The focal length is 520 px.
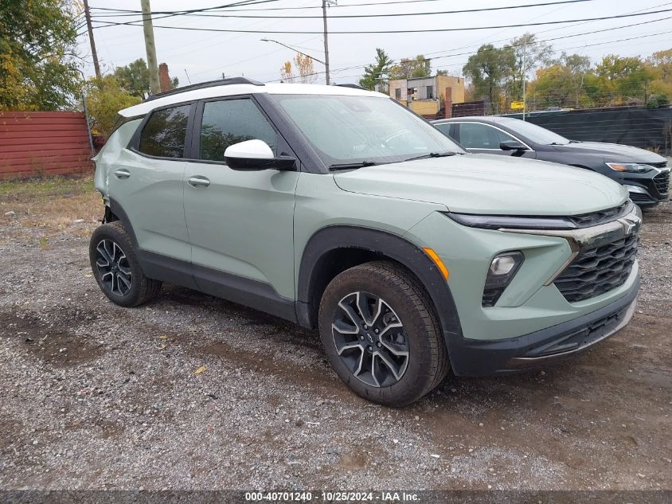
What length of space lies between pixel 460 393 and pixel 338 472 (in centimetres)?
98

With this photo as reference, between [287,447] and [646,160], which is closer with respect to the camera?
[287,447]

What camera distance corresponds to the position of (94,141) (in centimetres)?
1910

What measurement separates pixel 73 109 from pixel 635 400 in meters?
20.3

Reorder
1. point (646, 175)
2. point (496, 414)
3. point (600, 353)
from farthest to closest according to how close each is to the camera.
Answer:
point (646, 175)
point (600, 353)
point (496, 414)

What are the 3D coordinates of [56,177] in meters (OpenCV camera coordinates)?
(-9.42, -2.53, 17.44)

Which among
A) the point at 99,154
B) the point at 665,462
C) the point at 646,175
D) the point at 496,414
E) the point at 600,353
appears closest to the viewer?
the point at 665,462

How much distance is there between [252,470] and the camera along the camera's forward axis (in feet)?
7.95

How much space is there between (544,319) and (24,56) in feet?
65.0

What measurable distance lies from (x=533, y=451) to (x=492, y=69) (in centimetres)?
7163

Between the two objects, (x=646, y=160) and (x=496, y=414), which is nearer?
(x=496, y=414)

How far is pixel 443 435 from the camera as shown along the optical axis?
2642 mm

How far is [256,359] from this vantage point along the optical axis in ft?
11.8

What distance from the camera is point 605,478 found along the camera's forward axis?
2.28 m

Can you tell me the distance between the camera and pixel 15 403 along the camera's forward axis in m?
3.13

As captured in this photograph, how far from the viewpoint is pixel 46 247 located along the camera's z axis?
754 cm

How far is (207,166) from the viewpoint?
3.61 metres

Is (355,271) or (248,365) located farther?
(248,365)

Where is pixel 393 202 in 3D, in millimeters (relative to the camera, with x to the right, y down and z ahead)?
(291, -249, 2605)

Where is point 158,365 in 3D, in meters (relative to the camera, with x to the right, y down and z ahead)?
(-1.23, 0.78, 3.56)

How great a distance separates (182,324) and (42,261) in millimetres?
3459

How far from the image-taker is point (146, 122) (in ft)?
14.1

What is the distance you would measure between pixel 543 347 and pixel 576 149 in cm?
572
